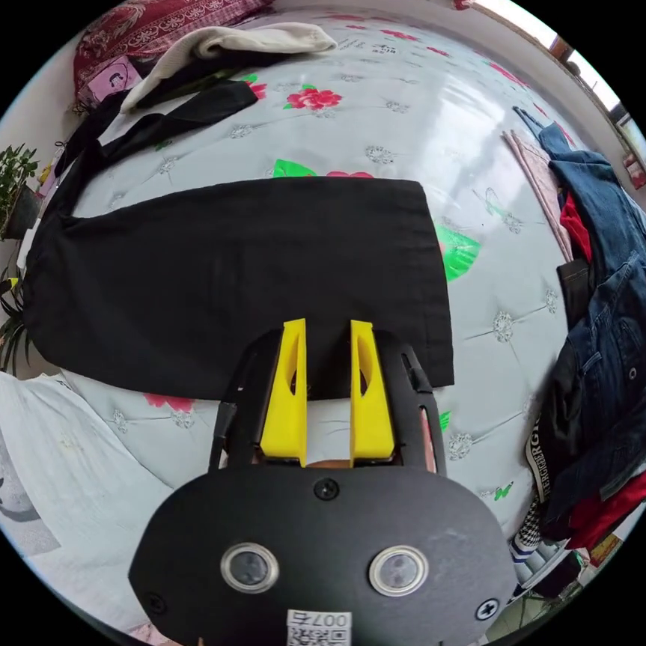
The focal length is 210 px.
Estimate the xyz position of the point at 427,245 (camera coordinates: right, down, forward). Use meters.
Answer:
(0.085, -0.063, 0.154)

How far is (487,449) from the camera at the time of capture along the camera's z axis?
0.140m

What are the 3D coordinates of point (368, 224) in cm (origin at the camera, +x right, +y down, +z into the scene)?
(3.7, -7.9, 15.6)

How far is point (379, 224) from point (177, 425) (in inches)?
9.62

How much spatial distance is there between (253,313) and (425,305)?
131 millimetres

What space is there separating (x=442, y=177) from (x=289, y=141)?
15.8 cm

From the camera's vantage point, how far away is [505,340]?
0.483 ft

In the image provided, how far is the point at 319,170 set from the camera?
6.42 inches

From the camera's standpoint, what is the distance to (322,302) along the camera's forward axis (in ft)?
0.499

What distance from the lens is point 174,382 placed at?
148 millimetres

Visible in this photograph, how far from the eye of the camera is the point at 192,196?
159 mm

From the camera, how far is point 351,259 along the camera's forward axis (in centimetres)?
15.4

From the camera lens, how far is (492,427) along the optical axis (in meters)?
0.142

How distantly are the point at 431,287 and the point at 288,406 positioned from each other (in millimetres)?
138

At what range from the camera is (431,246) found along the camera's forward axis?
0.154 meters

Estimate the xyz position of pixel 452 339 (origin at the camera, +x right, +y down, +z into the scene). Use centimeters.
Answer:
(10.3, 1.2, 14.8)

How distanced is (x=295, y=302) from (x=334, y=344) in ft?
0.138

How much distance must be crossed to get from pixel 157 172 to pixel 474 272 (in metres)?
0.368
